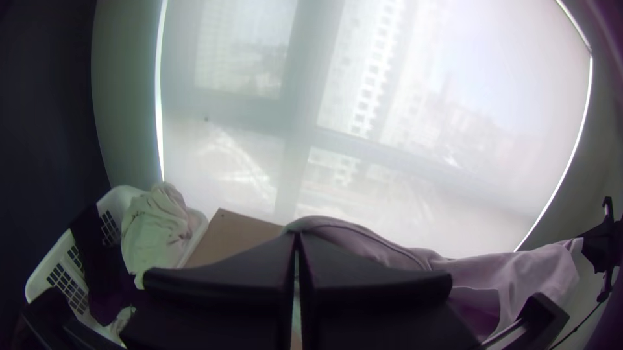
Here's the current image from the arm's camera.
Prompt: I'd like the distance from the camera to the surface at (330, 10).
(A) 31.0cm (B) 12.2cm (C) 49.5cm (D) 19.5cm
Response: C

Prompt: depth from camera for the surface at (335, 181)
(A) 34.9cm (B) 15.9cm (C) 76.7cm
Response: C

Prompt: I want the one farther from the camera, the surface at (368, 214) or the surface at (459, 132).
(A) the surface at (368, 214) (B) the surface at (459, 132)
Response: A

